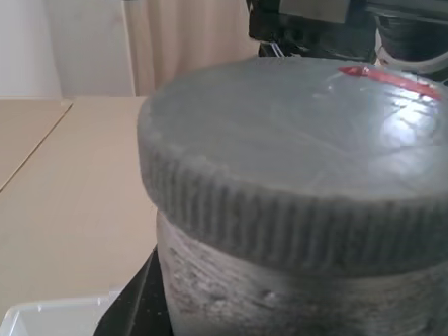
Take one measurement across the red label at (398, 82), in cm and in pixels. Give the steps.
Physical size ≈ 1.6 cm
Endpoints: (344, 67), (438, 93)
Apparent size = √((438 − 344)² + (93 − 67)²) = 98 px
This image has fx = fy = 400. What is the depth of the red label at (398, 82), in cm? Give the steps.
Distance = focal length × physical size ÷ apparent size = 400 × 1.6 ÷ 98 = 6.5 cm
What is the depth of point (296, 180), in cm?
5.1
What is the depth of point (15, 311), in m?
0.23
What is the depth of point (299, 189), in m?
0.05
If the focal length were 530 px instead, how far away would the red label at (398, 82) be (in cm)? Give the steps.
Distance = focal length × physical size ÷ apparent size = 530 × 1.6 ÷ 98 = 8.7 cm
